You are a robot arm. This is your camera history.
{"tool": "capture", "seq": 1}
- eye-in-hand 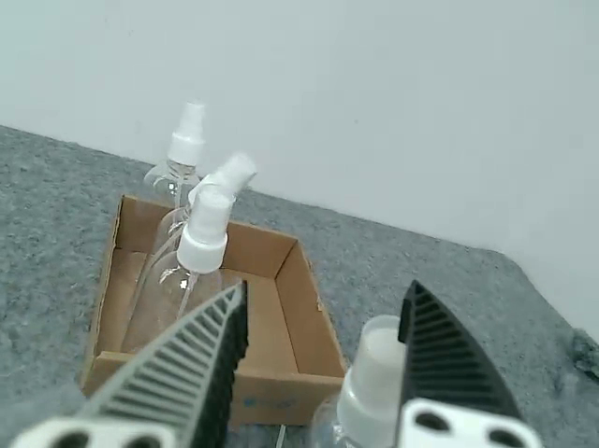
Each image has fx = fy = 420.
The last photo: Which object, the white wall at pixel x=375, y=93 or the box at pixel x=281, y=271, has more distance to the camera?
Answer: The white wall.
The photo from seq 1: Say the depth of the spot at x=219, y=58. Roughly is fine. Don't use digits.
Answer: Fifty centimetres.
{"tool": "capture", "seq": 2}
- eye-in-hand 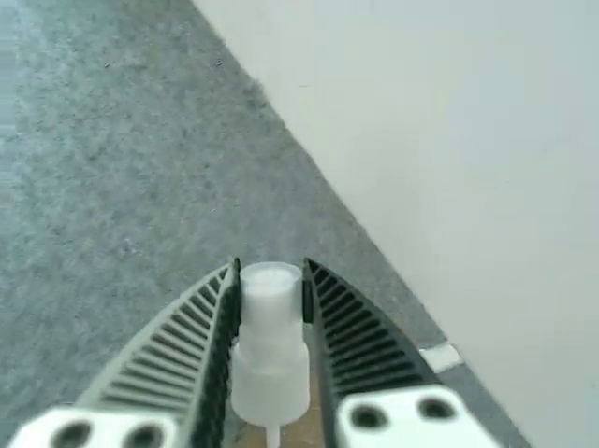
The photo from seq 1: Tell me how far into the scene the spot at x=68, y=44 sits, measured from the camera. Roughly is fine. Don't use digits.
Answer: Forty-seven centimetres.
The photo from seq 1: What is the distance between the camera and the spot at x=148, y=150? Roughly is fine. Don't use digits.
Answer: Fifty-five centimetres.
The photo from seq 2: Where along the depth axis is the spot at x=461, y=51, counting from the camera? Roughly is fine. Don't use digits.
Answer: Forty-one centimetres.
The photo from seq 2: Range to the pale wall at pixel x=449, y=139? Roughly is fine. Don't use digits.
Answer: Forty-six centimetres.
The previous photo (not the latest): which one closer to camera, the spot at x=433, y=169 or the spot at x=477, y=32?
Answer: The spot at x=477, y=32.
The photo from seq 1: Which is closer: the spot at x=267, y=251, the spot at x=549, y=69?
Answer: The spot at x=267, y=251.
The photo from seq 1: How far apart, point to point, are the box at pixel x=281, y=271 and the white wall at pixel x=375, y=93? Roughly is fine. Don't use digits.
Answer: Twenty-seven centimetres.
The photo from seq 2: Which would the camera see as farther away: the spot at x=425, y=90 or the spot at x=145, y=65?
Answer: The spot at x=425, y=90.
